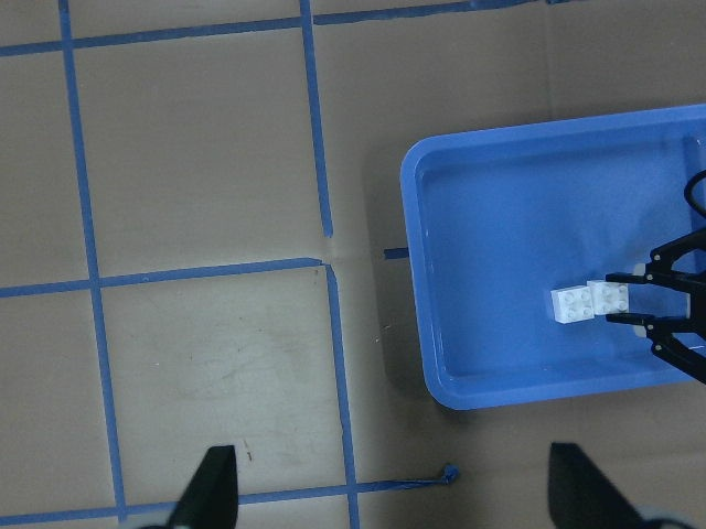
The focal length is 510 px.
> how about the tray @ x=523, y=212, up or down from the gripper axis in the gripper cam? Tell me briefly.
Up, toward the tray.
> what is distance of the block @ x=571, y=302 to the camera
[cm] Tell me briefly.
50.5 cm.
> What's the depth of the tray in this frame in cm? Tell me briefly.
The depth is 52.2 cm.
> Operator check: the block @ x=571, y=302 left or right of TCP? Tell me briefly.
I'd say right.
